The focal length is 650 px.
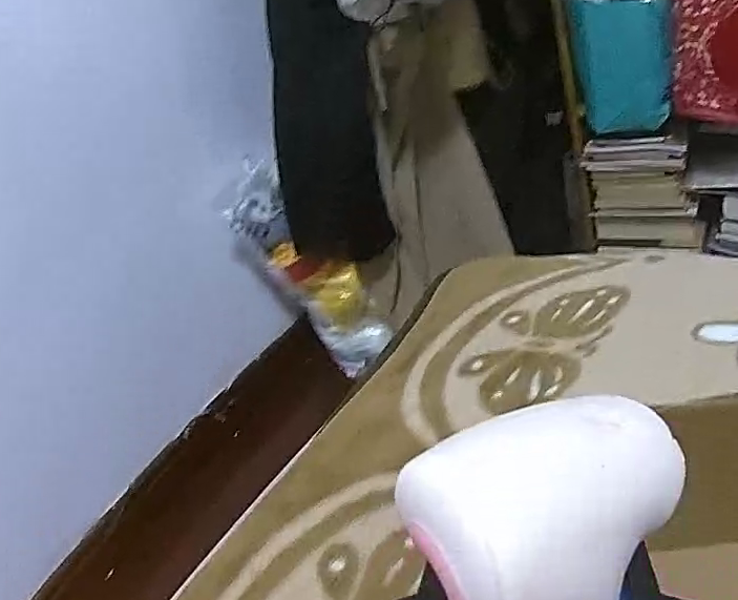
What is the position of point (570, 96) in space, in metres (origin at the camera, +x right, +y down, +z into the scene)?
(0.347, -0.379, 1.103)

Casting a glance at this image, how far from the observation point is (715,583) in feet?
0.915

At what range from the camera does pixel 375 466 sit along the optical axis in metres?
0.474

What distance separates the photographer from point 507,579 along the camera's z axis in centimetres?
8.2

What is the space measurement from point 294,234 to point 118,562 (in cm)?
68.9

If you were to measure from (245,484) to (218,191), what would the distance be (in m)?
0.569

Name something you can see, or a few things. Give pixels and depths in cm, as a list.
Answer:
- rug (653, 328): 49.1 cm

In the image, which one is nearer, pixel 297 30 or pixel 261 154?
pixel 297 30

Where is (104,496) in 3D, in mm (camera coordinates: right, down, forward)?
(-514, 340, 1110)

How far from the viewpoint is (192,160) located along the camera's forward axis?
1.188 meters

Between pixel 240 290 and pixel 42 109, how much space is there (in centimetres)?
56.0

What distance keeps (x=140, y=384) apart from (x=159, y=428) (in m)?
0.100

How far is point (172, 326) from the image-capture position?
120.8cm

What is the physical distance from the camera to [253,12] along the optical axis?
1.229 metres

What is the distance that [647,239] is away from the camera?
115.5cm

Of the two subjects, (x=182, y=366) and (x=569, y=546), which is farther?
(x=182, y=366)

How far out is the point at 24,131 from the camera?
0.937 metres

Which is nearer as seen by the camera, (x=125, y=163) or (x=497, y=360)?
(x=497, y=360)
